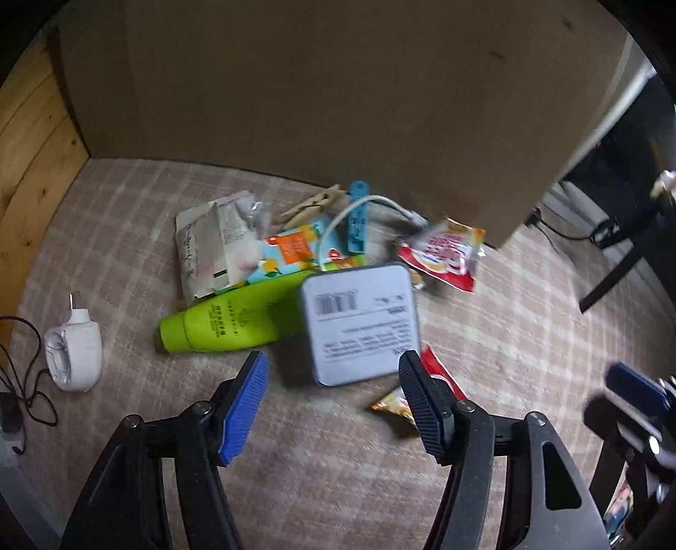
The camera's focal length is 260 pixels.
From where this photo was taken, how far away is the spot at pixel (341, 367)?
Its depth is about 12.8 centimeters.
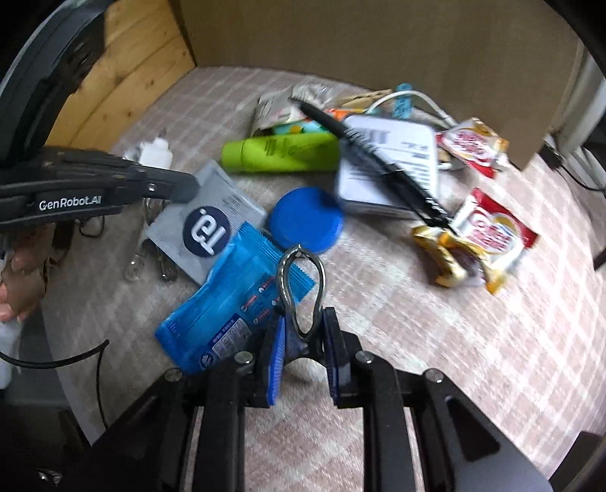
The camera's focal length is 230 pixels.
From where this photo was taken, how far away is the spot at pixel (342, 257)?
Its depth is about 15.9 centimeters.
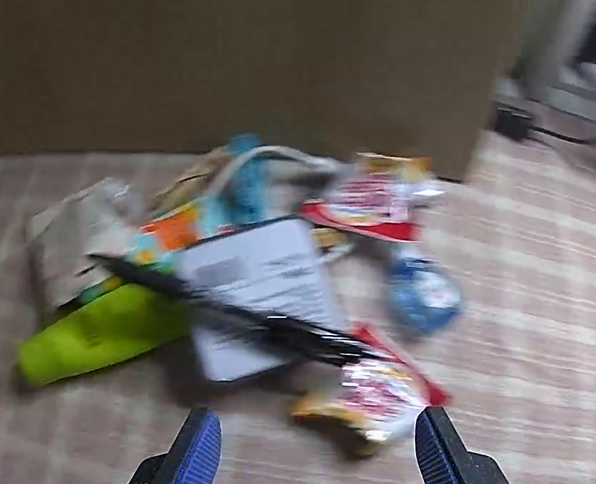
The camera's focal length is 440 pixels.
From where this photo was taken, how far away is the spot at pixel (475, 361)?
Its depth is about 20.0 centimeters.
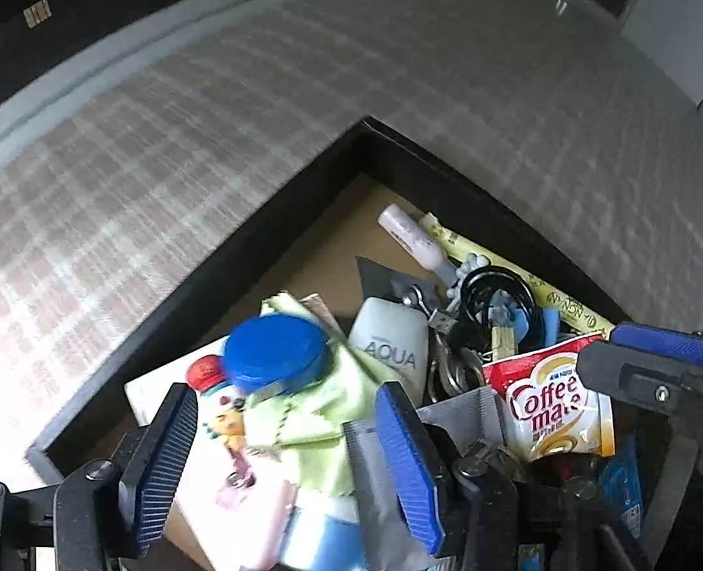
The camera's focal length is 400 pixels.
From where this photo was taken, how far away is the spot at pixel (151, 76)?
Its depth is about 31.9 centimeters.
